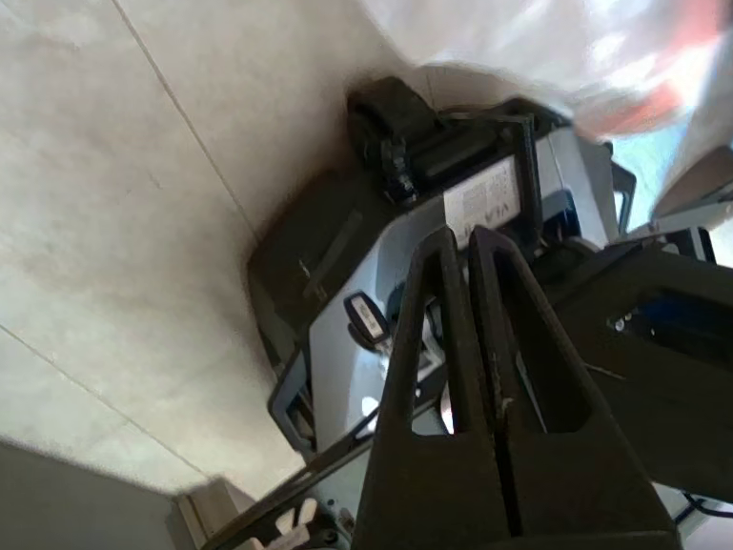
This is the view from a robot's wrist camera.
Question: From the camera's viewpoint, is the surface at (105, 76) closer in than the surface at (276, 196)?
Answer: yep

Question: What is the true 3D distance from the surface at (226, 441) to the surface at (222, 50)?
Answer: 688 mm

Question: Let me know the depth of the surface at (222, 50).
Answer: 685 mm

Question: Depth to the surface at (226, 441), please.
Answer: 1106 mm

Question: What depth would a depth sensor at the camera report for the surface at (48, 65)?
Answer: 613 mm

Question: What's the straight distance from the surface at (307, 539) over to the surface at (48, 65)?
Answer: 498 mm

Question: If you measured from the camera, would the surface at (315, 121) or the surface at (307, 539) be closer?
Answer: the surface at (307, 539)

